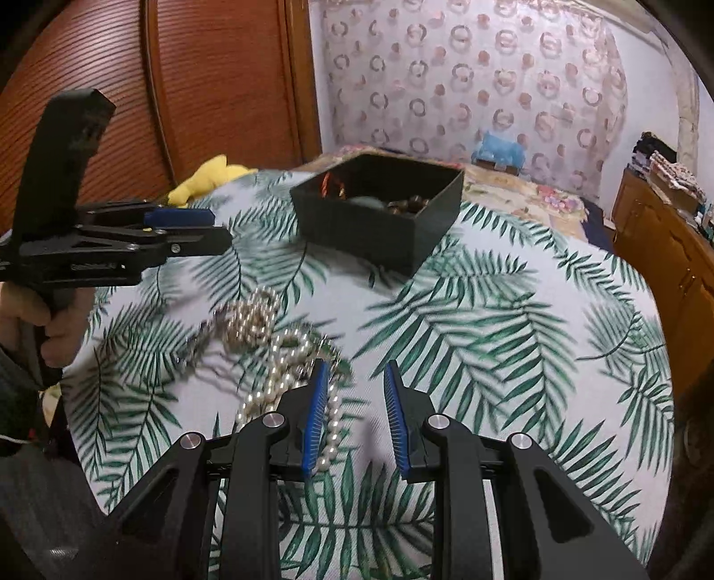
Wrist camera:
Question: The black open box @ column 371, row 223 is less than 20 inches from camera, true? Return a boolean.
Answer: true

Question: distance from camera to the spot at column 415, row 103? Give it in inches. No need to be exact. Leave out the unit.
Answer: 64

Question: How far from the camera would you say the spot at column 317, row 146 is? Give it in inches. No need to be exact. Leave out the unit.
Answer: 86

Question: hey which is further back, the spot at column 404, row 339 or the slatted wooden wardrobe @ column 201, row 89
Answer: slatted wooden wardrobe @ column 201, row 89

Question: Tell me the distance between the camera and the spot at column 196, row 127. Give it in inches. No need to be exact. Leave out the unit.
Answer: 30

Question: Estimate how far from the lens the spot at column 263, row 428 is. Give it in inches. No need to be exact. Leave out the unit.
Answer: 3

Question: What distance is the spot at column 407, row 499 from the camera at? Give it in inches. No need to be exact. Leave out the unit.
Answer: 4

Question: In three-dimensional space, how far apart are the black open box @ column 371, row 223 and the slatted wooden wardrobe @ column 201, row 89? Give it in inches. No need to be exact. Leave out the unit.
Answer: 42

